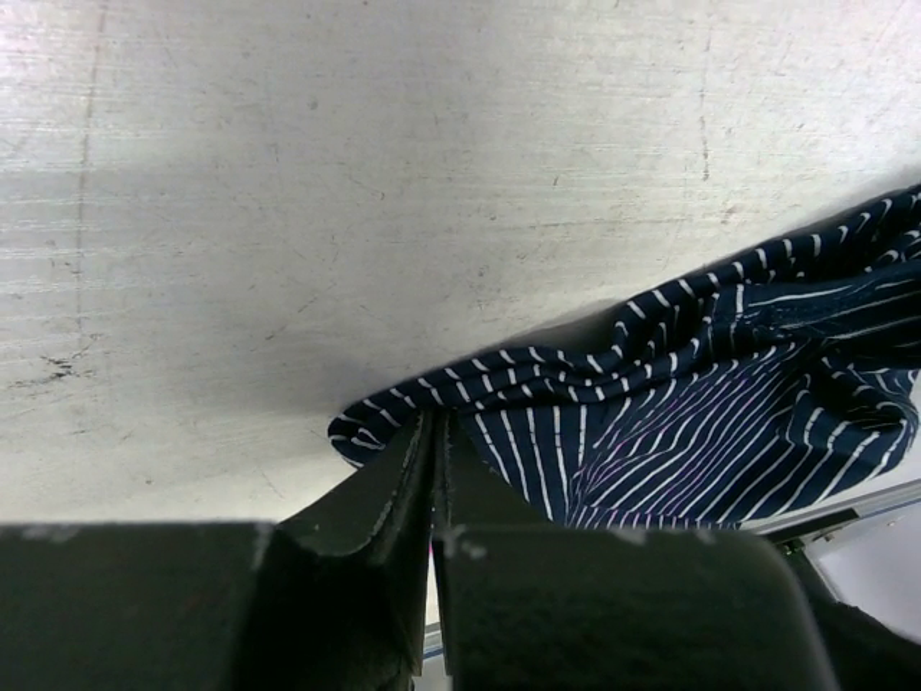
Query: Relative to my gripper, is the striped cloth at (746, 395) on the left or the right?
Result: right
Query: Quick one: depth of the striped cloth?
Result: 17.2 centimetres
